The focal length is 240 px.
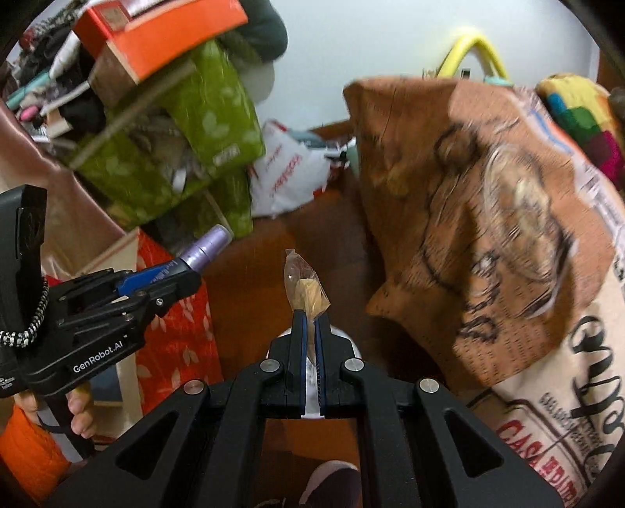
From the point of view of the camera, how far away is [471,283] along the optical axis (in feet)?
0.606

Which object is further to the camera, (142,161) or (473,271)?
(142,161)

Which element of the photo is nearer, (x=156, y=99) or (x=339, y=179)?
(x=156, y=99)

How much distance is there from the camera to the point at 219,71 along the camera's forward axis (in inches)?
12.64

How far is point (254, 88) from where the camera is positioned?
28.61 inches

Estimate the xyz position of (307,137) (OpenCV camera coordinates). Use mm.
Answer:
(10, -486, 883)

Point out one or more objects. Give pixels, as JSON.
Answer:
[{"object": "small clear plastic wrapper", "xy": [304, 287]}]

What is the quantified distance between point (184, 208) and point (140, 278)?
0.566m

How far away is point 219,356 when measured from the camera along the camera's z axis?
0.640m

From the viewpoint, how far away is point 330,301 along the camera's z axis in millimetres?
658

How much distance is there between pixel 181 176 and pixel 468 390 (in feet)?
2.134

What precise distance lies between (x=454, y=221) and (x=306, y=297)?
16.0 cm

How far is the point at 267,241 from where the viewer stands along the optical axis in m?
0.796

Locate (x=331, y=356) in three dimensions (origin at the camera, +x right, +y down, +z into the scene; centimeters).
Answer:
(1.0, 3.7, 8.6)

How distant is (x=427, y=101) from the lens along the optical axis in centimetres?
22.1

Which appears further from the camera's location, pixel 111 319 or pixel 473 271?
pixel 473 271

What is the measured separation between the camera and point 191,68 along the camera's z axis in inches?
11.10

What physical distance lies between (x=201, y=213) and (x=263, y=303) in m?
0.330
